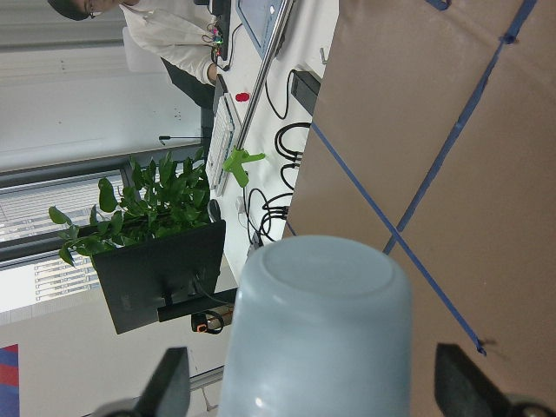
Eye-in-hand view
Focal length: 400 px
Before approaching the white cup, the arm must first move 0.1 cm right and 1.8 cm up.
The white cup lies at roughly 12.6 cm from the camera.
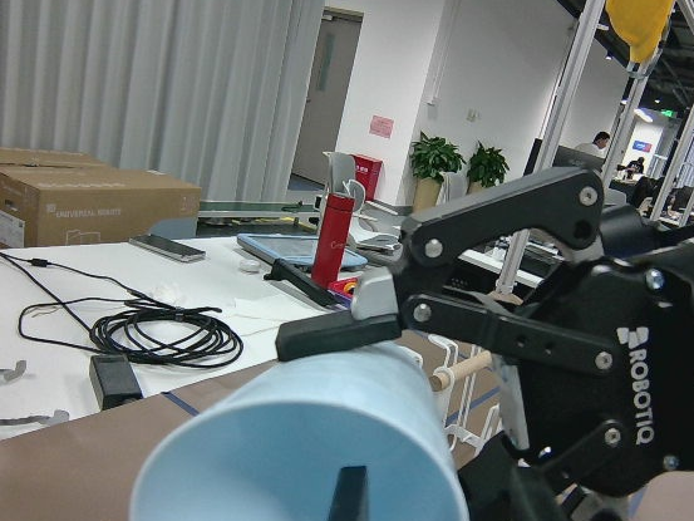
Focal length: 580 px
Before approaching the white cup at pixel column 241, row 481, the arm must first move 5.9 cm left and 0.1 cm up.
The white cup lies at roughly 16.8 cm from the camera.
